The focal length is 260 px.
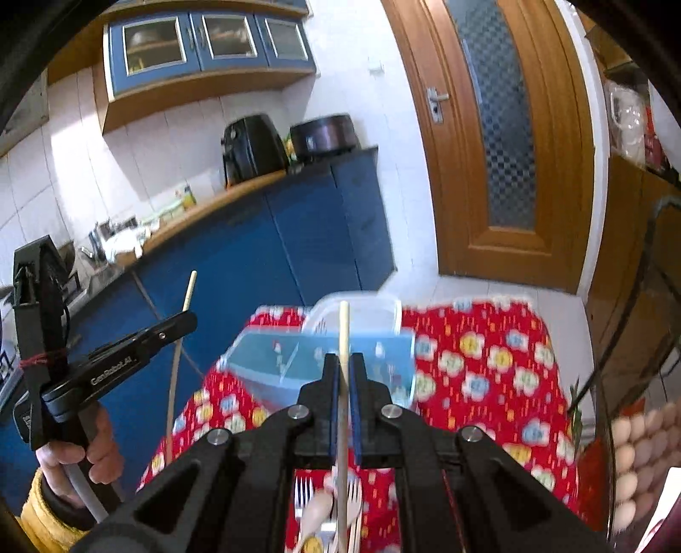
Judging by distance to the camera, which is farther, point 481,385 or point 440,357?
point 440,357

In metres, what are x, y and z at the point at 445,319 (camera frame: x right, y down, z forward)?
(0.171, 0.040, 0.403)

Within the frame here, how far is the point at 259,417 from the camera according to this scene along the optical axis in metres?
0.350

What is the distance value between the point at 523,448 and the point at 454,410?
107 millimetres

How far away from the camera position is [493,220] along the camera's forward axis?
1128mm

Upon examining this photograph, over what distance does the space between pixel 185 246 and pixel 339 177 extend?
2.424ft

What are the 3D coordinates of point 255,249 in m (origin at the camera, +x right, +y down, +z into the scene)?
(-0.273, -0.144, 0.789)

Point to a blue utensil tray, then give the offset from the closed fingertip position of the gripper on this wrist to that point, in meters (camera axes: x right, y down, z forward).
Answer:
(294,361), offset (-0.058, 0.043, 0.172)

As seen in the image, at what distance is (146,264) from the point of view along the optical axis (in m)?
0.507

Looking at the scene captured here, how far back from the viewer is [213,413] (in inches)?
14.21

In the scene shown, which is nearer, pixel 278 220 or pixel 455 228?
pixel 278 220

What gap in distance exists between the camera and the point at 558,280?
41.43 inches

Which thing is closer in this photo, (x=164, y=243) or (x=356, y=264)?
(x=164, y=243)

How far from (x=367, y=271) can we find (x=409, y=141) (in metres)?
0.738

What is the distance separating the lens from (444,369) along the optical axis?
0.342 m

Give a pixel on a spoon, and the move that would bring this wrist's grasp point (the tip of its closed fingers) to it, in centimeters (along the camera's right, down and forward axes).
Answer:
[319,511], offset (-2.4, 19.3, 7.7)

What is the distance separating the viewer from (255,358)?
0.963 feet

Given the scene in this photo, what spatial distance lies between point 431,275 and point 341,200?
763mm

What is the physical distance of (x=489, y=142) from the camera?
911mm

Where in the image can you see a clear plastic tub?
(366, 312)
